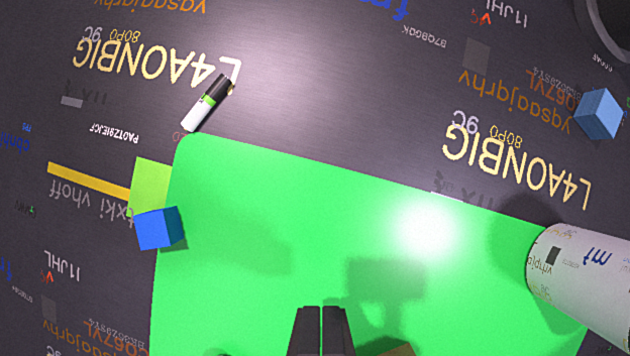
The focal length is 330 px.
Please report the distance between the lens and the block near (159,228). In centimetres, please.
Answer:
about 19.5 centimetres
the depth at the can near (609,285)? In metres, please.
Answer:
about 0.127 metres
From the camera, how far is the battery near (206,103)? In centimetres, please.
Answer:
about 20.7 centimetres
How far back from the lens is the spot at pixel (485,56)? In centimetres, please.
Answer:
about 21.5 centimetres
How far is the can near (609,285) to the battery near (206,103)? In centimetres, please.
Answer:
about 27.6 centimetres
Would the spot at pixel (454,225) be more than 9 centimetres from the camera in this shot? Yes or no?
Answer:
yes
